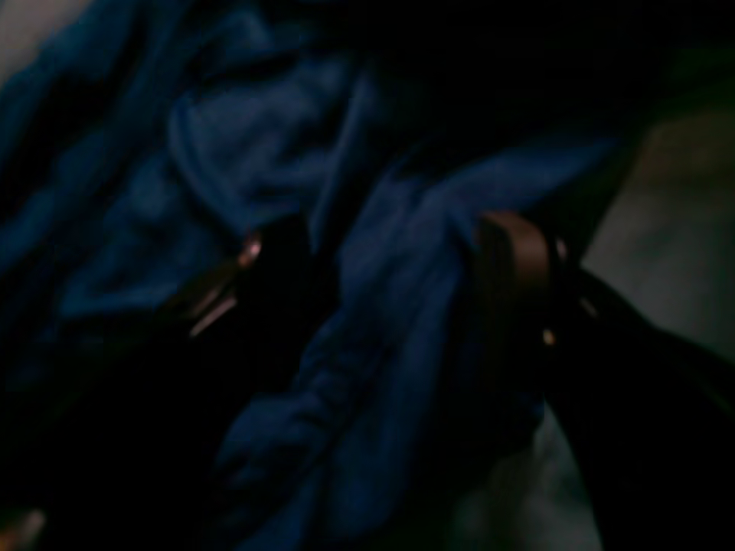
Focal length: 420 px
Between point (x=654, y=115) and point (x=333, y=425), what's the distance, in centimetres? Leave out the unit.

15.3

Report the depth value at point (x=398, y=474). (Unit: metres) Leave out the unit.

0.130

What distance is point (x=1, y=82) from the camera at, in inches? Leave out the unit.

9.1

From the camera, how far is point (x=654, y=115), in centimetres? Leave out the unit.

13.7

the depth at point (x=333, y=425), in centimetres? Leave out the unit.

13.5

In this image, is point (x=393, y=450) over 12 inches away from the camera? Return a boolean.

false

